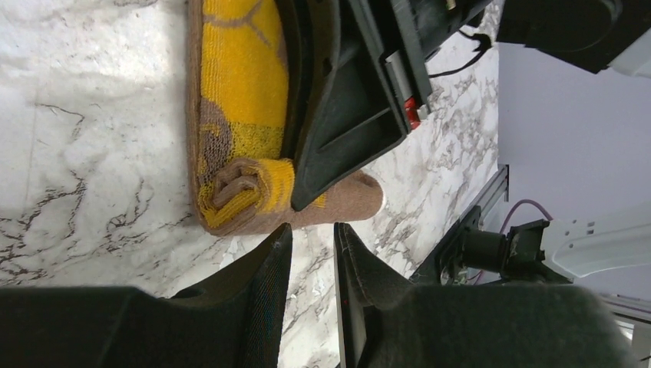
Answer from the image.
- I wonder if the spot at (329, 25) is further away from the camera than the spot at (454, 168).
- nope
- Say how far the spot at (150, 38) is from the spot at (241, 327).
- The 3D distance between the spot at (150, 38) and the spot at (241, 327) comes to 14.8cm.
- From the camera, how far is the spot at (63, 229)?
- In camera coordinates, the spot at (63, 229) has a depth of 13.5cm.
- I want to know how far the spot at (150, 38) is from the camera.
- Along the camera's viewing axis, the spot at (150, 38) is 15.3cm out.
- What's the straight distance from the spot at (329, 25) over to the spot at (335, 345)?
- Going straight from the spot at (329, 25) to the spot at (335, 345) covers 25.8cm.
